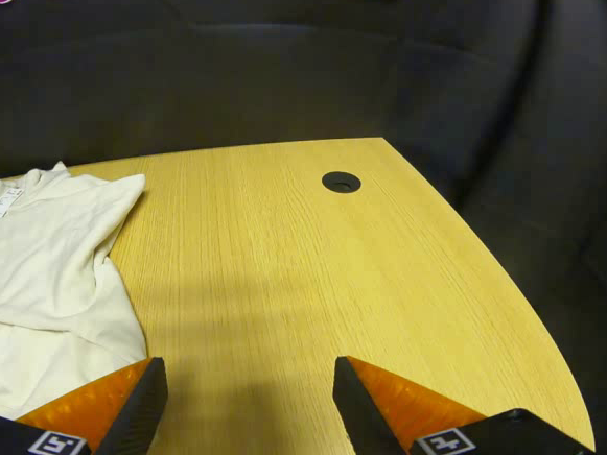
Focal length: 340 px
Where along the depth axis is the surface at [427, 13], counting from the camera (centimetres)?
39.2cm
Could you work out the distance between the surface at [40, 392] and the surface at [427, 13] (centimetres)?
69.8cm
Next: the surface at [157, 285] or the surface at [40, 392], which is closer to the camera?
The surface at [40, 392]
